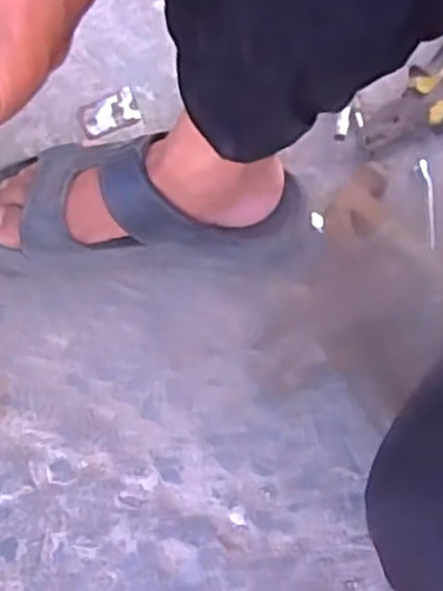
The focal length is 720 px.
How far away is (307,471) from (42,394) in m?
0.229

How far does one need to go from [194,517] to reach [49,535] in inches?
4.60

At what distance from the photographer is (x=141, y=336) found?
0.614m

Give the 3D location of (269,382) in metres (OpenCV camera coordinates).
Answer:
(0.039, 0.073, 0.595)

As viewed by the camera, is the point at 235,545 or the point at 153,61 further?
the point at 153,61

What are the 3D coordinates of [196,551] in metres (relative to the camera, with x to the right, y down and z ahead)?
(-0.019, 0.203, 0.551)

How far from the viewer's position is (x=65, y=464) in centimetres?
57.1

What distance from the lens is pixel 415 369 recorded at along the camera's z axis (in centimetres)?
59.4

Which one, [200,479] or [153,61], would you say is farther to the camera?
[153,61]

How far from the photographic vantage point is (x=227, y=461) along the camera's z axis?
1.920 feet

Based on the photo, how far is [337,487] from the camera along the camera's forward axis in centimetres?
58.6

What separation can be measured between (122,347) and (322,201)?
23.0 centimetres

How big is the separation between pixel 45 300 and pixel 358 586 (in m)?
0.352

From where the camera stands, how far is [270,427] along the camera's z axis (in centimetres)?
59.7

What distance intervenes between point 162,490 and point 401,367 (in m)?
0.217

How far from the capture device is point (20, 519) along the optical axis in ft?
1.797

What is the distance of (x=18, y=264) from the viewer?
62.8cm

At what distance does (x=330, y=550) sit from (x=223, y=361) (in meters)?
0.177

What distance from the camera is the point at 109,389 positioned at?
0.600m

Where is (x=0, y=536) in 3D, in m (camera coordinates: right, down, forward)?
(-0.175, 0.191, 0.541)
